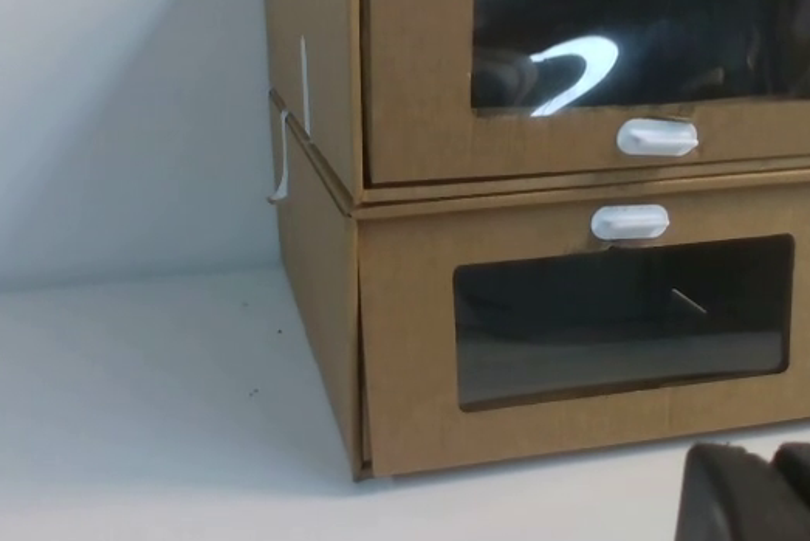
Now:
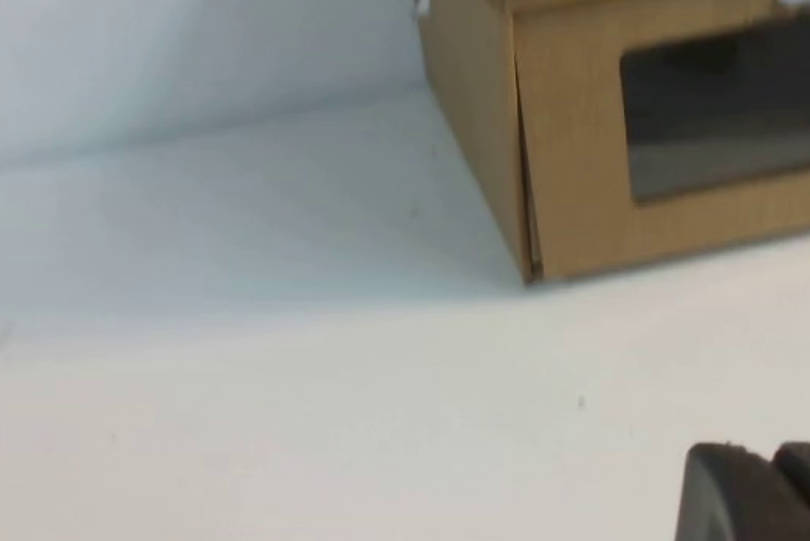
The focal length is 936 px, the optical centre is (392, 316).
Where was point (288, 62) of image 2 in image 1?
[144, 228]
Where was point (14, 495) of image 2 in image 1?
out of view
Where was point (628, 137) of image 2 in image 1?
[457, 346]
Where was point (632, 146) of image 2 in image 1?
[461, 355]
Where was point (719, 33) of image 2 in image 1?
[542, 260]
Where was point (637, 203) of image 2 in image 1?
[463, 410]
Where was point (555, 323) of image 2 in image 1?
[378, 521]
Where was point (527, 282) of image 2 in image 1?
[356, 480]
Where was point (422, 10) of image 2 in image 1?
[280, 196]
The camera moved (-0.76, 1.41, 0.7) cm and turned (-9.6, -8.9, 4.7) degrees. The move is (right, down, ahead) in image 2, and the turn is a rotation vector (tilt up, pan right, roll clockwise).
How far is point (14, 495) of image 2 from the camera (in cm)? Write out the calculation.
In image 1: out of view, so can't triangulate
Depth ≈ 34.7 cm
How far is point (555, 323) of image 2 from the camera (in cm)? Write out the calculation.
In image 1: (378, 521)
Lens distortion: small
With the camera's turn undone = (378, 521) rotated by (9.6, 8.9, -4.7) degrees = (533, 357)
Disparity in y = 357 - 323 = 34 px
Pixels from centre = 357 - 316 = 41 px
Depth = (focal length * move down - pixels from centre * move ahead) / disparity = (936 * 1.41 - 41 * 0.7) / 34 = (1319.76 - 28.7) / 34 = 1291.06 / 34 = 38.0 cm
